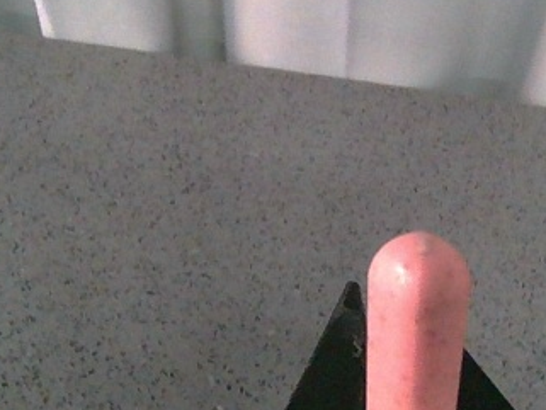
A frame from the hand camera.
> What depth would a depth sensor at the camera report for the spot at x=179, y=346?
about 12.0 in
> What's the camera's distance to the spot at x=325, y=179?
about 14.5 in
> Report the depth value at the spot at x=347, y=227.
about 13.6 in
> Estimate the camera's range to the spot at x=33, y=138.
about 15.2 in
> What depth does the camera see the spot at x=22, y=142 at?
about 15.1 in
